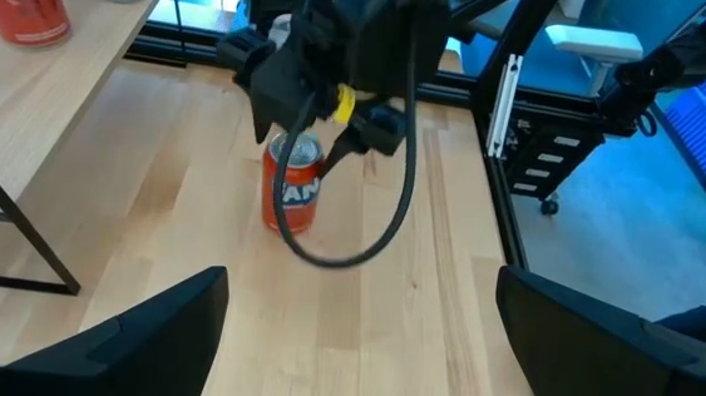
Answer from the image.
In reach or out of reach: with a 60 centimetres straight-line reach from the fingertips, is the red can located at 25,9 within reach? (yes/no) -> Yes.
The canned beverage located at 301,181 stays put; if you carried the red can located at 25,9 there, would you move it right or left across the image? -> Right.
If the gripper moves 10 centimetres straight forward, do its fingertips undershoot the position level with the canned beverage located at 301,181? (yes/no) -> Yes.
